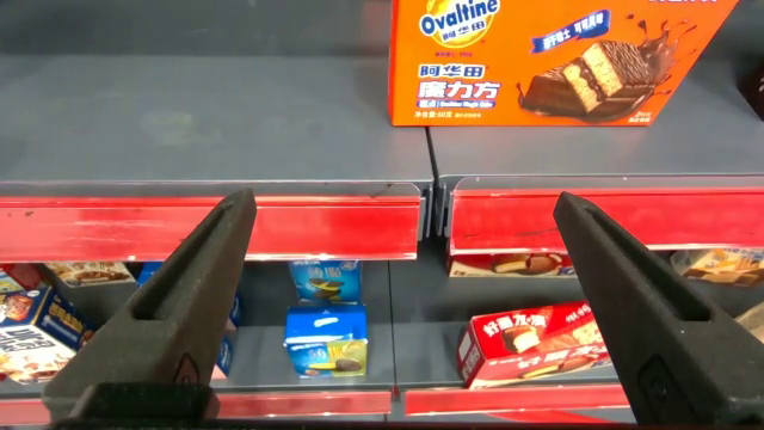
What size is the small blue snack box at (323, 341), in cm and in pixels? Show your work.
Real span ~ 9.7 cm
Endpoints: (284, 342), (366, 340)
Span in the image = sqrt((366 - 284)**2 + (342 - 340)**2) = 82 px
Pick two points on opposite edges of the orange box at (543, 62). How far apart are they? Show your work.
Real span ~ 17.5 cm
Endpoints: (390, 62), (694, 62)
Span in the image = 694 - 390 = 304 px
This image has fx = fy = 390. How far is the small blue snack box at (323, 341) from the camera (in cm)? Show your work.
Distance = focal length * real span / span in the image = 390 * 9.7 / 82 = 46.1 cm
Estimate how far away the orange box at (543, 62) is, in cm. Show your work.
Distance = focal length * real span / span in the image = 390 * 17.5 / 304 = 22.5 cm
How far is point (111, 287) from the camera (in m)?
0.63
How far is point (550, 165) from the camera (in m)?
0.23
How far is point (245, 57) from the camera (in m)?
0.30
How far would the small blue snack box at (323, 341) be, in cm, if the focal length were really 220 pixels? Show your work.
Distance = focal length * real span / span in the image = 220 * 9.7 / 82 = 26.0 cm
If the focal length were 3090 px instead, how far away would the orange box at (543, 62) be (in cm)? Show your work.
Distance = focal length * real span / span in the image = 3090 * 17.5 / 304 = 177.9 cm
